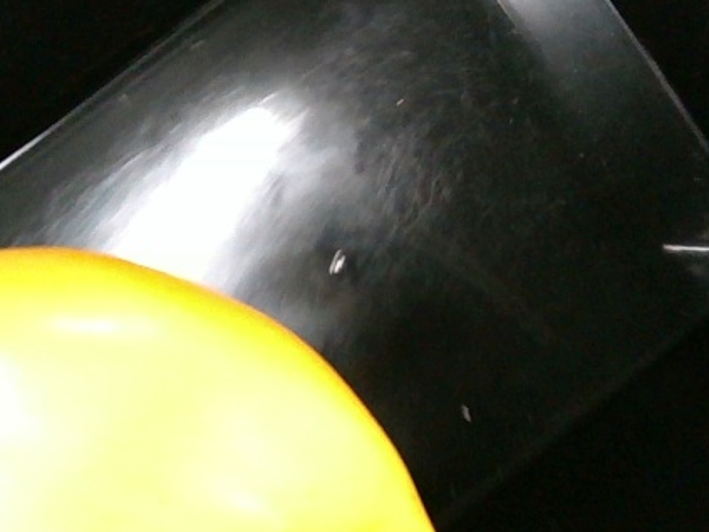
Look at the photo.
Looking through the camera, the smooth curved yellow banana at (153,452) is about 7.5 centimeters away.
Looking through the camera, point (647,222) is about 26.1 centimeters away.
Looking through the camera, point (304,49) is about 25.1 centimeters away.
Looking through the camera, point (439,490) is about 26.4 centimeters away.
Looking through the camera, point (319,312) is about 25.6 centimeters away.
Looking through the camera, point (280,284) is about 25.5 centimeters away.
